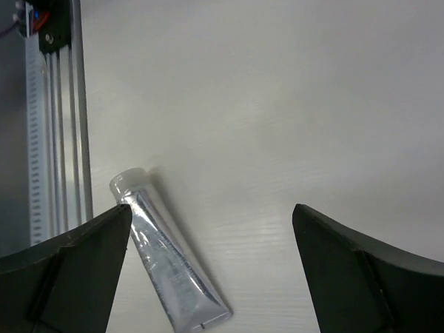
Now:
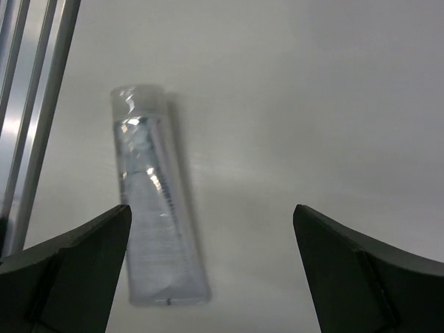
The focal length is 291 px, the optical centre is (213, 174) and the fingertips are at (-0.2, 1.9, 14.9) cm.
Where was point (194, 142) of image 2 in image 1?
[181, 201]
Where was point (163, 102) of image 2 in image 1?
[143, 175]
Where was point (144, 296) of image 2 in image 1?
[183, 326]
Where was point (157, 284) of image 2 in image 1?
[188, 312]
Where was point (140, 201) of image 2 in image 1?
[151, 249]
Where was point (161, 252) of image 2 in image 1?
[180, 284]
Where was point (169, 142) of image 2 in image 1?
[158, 202]
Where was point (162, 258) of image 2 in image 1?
[182, 288]
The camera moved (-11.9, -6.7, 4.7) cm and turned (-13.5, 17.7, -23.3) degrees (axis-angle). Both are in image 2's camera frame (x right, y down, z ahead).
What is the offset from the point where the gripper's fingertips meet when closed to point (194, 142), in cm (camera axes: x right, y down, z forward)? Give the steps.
In image 1: (181, 201)
Lens distortion: small
Without the rotation = (181, 201) rotated by (13.5, -17.7, 23.3) degrees = (90, 97)
Parallax in x = 90 − 194 = -104 px
Pixels from centre = 90 − 213 = -123 px
Depth = (focal length × move right − pixels from centre × move ahead) ÷ parallax = (291 × (-11.9) − (-123) × 4.7) ÷ (-104) = (-3462.9 − (-578.1)) ÷ (-104) = -2884.8 ÷ (-104) = 27.7 cm
Right of the camera = (x − centre x) × depth ÷ focal length = (194 − 213) × 27.7 ÷ 291 = -1.8 cm
Down from the camera = (y − centre y) × depth ÷ focal length = (142 − 174) × 27.7 ÷ 291 = -3.0 cm
Offset = (right, down, depth) − fingertips = (-1.8, -3.0, 27.7) − (-0.2, 1.9, 14.9) = (-1.6, -4.9, 12.8) cm
Between the fingers? no
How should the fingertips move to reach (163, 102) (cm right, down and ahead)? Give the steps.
In image 1: (143, 175)
Lens distortion: small
Without the rotation = (143, 175) rotated by (13.5, -17.7, 23.3) degrees = (55, 48)
Parallax in x = 55 − 163 = -108 px
Pixels from centre = 55 − 213 = -158 px
Depth = (focal length × move right − pixels from centre × move ahead) ÷ parallax = (291 × (-11.9) − (-158) × 4.7) ÷ (-108) = (-3462.9 − (-742.6)) ÷ (-108) = -2720.3 ÷ (-108) = 25.2 cm
Right of the camera = (x − centre x) × depth ÷ focal length = (163 − 213) × 25.2 ÷ 291 = -4.3 cm
Down from the camera = (y − centre y) × depth ÷ focal length = (102 − 174) × 25.2 ÷ 291 = -6.2 cm
Offset = (right, down, depth) − fingertips = (-4.3, -6.2, 25.2) − (-0.2, 1.9, 14.9) = (-4.1, -8.1, 10.3) cm
Between the fingers? no
